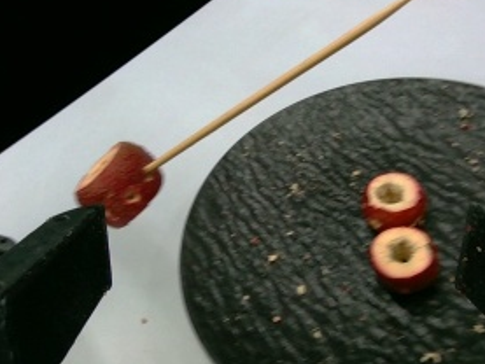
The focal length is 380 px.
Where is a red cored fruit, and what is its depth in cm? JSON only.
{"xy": [405, 258], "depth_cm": 17.3}
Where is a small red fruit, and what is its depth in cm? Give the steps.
Position in the image: (394, 196)
Opposite edges: (363, 204), (424, 195)
Span in pixels = sqrt((424 - 363)**2 + (204 - 195)**2) = 62 px
Actual span ~ 2.8 cm
Distance = focal length * actual span / span in pixels = 380 * 2.8 / 62 = 17.2 cm
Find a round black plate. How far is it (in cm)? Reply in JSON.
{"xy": [307, 329], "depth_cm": 17.5}
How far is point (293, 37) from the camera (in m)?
0.381
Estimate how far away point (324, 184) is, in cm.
23.1
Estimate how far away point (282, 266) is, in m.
0.204
